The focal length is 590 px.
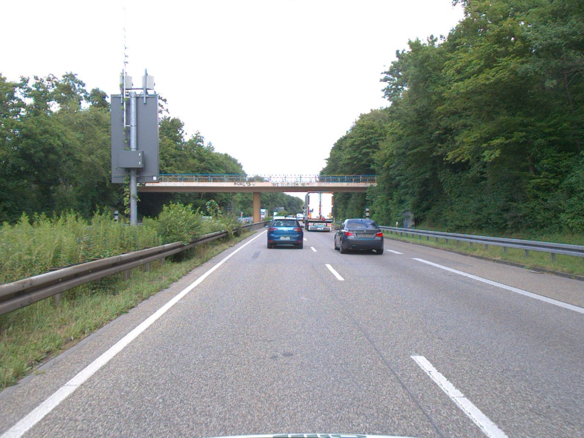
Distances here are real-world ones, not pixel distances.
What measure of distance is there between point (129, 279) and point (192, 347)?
624 cm

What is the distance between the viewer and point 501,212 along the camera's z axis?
31.0 m

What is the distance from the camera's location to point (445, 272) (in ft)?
56.8

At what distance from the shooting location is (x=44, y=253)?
28.8ft

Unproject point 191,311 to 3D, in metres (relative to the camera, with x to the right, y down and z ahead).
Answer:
(-1.62, 1.43, 9.52)

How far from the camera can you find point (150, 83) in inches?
660

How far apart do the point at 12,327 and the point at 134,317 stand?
77.5 inches

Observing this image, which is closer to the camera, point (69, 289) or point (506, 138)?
point (69, 289)

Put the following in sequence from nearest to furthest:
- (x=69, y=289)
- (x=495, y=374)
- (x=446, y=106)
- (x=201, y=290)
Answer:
(x=495, y=374) → (x=69, y=289) → (x=201, y=290) → (x=446, y=106)

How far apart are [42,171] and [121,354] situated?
4194 centimetres

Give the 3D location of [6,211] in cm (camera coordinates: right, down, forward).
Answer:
(-2123, -56, 4364)

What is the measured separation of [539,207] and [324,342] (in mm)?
22826

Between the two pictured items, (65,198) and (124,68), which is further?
(65,198)

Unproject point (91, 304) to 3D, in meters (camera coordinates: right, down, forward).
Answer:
(-3.02, 1.22, 8.87)

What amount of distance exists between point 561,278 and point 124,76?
1292cm

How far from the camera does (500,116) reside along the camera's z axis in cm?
2644

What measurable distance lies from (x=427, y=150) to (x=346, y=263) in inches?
917

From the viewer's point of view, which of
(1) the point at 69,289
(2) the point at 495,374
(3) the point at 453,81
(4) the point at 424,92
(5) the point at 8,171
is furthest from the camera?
(5) the point at 8,171

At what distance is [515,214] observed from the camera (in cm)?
2927

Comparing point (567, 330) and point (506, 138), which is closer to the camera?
point (567, 330)

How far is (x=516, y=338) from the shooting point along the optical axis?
25.2 ft

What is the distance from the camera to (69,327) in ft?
24.7

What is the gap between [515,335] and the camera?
784cm
